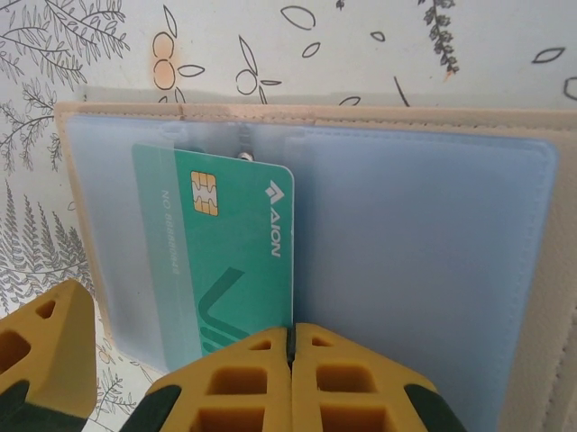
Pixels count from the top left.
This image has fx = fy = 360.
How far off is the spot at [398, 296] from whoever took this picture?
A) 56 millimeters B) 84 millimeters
B
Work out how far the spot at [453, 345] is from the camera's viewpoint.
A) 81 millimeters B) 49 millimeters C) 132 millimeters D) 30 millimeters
A
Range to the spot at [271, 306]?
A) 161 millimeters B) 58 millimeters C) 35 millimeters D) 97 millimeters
D
